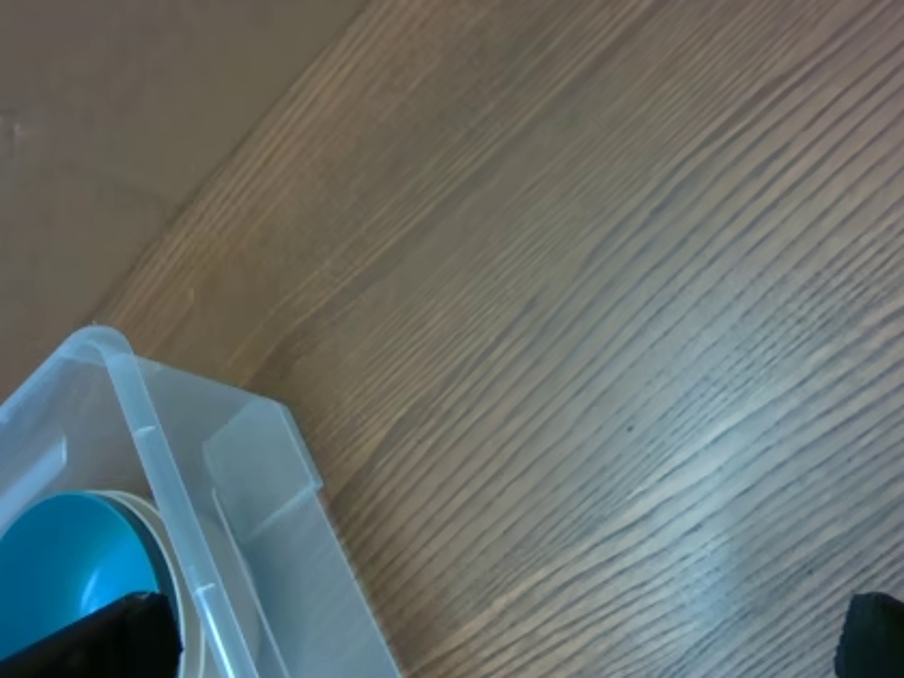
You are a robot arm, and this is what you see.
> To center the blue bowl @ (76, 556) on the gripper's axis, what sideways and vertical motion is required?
left by 0.265m / down by 0.210m
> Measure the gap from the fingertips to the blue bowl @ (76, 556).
0.435m
